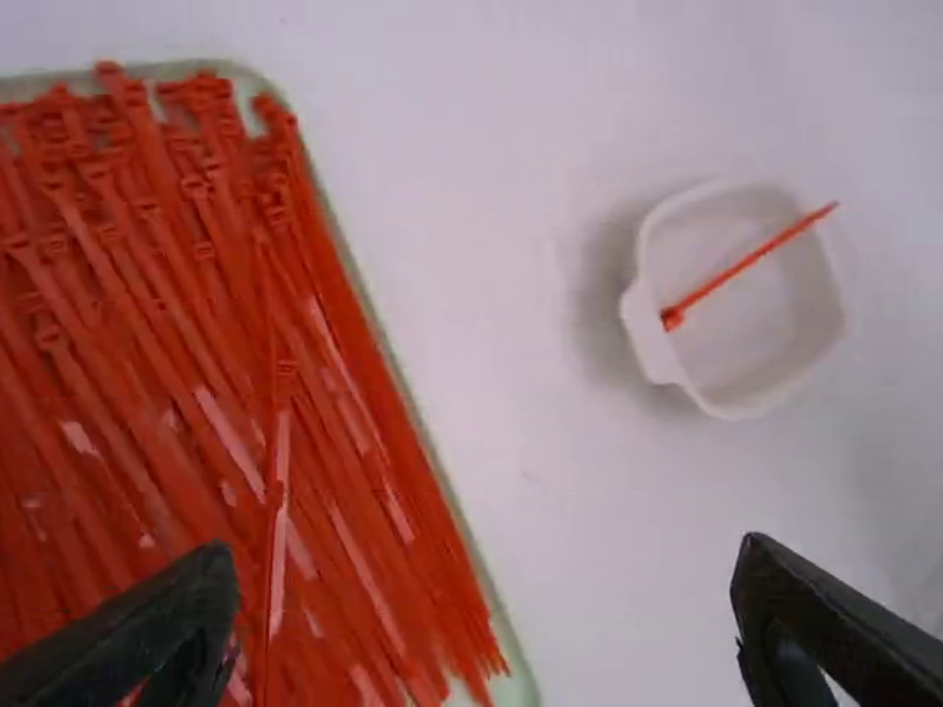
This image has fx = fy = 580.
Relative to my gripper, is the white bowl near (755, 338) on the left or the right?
right
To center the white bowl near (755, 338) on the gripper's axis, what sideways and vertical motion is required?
right by 7.9 in, then down by 3.9 in
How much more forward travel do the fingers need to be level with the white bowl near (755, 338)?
~12.5 in
